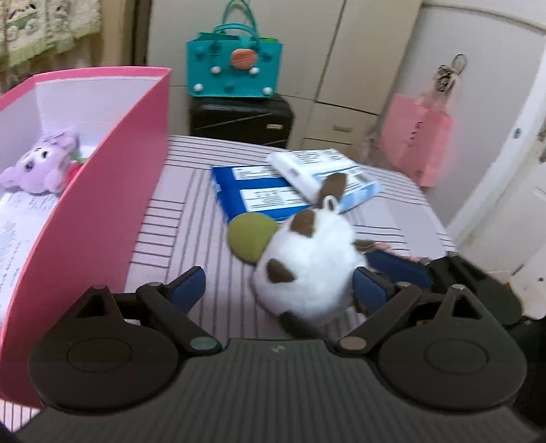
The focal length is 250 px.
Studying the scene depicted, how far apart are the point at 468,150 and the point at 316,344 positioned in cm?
83.9

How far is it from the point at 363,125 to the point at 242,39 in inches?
28.66

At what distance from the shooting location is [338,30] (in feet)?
2.603

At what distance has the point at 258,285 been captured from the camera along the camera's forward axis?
0.164m

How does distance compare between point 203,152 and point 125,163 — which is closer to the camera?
point 125,163

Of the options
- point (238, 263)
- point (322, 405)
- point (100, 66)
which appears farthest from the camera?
point (100, 66)

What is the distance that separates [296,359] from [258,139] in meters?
0.848

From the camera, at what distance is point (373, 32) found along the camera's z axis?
0.803m

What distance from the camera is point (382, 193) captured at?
0.340 meters

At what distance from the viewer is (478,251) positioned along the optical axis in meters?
0.759

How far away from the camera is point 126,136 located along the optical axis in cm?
14.3

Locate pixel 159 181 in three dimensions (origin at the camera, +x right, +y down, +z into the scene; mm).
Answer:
(-127, -32, 255)

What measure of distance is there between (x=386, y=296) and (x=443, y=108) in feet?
2.882

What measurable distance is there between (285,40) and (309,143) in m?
0.501

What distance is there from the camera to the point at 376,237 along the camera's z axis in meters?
0.270

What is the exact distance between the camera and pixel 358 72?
0.932 meters

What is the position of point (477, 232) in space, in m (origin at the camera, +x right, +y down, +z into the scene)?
(0.718, 0.079, 0.698)

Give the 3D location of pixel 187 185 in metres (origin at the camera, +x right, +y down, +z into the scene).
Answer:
(-0.094, -0.026, 0.260)

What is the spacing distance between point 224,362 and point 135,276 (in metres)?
0.158

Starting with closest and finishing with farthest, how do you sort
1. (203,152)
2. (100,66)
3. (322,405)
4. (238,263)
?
(322,405), (238,263), (203,152), (100,66)

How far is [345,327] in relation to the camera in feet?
0.609

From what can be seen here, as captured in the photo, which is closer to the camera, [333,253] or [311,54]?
[333,253]

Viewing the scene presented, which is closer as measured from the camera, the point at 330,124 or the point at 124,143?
the point at 124,143
